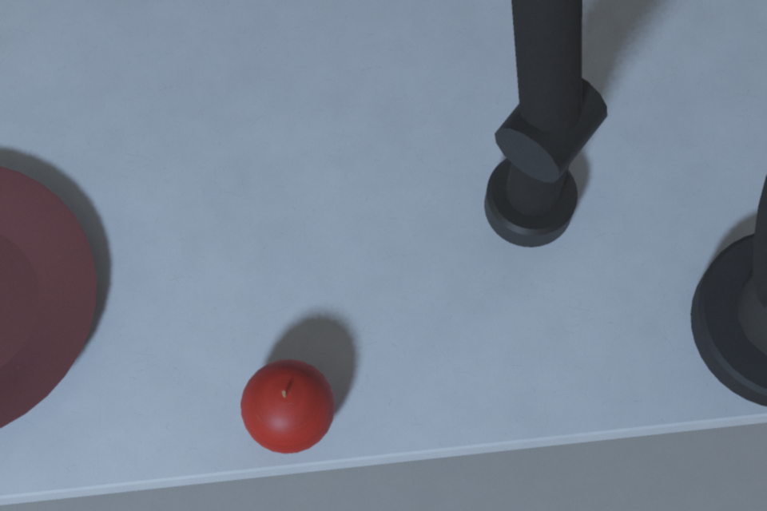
i need the depth for the spot at pixel [106, 406]
I need it in cm. A rough figure will do.

Its depth is about 102 cm.

Is the distance from the camera to the spot at pixel [729, 37] greater than the distance to the spot at pixel [252, 408]? (Y/N)

Y

Give me the range from the camera to the spot at pixel [616, 140]. I need it in cm. A rough figure will do.

Around 110 cm.

For this image, determine the depth of the spot at pixel [518, 227]. I need it in cm. A rough figure will do.

It's about 103 cm away.

How far is the spot at pixel [484, 82] from me, looking through this camera (cm)? A rough figure will do.

112 cm or so.

What's the straight distance from the spot at pixel [729, 37] over to the spot at pixel [252, 408] (cm)? A rough figure will do.

Approximately 54 cm.

For this image, determine the depth of the spot at pixel [47, 275]. I need it in cm. A rough figure will do.

105 cm, roughly.

